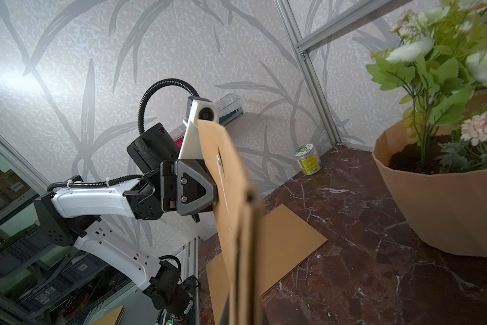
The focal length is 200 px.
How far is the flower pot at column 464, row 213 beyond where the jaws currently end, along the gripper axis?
roughly 16.0 centimetres
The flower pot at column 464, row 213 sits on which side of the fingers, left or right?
right
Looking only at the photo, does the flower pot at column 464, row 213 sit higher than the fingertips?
yes
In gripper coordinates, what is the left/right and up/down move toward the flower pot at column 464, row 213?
30.5 centimetres to the right / 7.5 centimetres down
